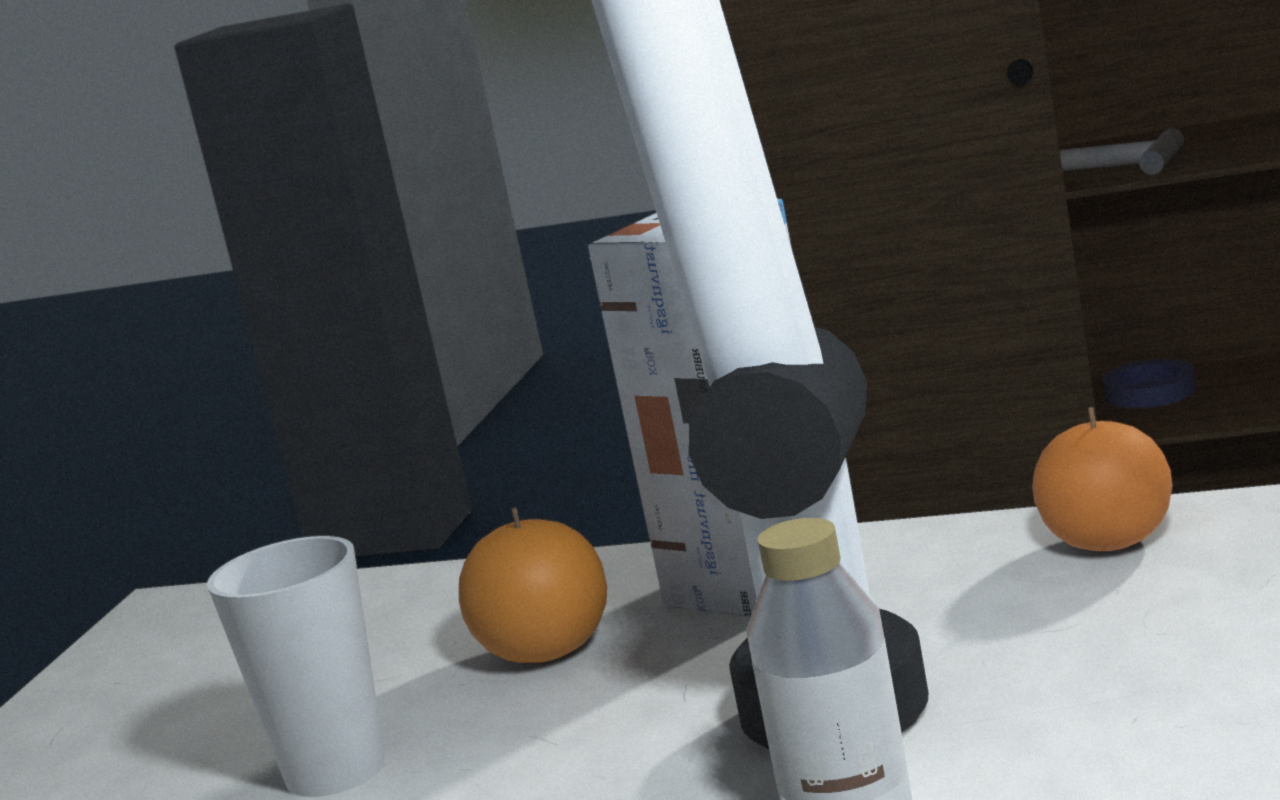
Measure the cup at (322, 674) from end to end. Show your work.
Physical size ≈ 11.7 cm
Edges: (271, 544), (365, 781)
Size in the image = sqrt((365 - 271)^2 + (781 - 544)^2) = 255 px
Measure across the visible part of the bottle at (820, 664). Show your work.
Physical size ≈ 5.1 cm
Edges: (755, 677), (886, 653)
Size in the image = sqrt((886 - 755)^2 + (677 - 653)^2) = 133 px
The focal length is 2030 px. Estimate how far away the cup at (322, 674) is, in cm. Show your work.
Depth = focal length * physical size / size in the image = 2030 * 11.7 / 255 = 93.1 cm
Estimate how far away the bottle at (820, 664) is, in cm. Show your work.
Depth = focal length * physical size / size in the image = 2030 * 5.1 / 133 = 77.8 cm
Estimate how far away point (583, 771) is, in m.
0.89
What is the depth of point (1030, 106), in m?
2.21
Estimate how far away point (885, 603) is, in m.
0.99
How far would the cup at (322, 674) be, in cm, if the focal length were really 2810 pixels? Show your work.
Depth = focal length * physical size / size in the image = 2810 * 11.7 / 255 = 128.9 cm
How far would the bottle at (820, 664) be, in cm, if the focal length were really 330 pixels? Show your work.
Depth = focal length * physical size / size in the image = 330 * 5.1 / 133 = 12.7 cm
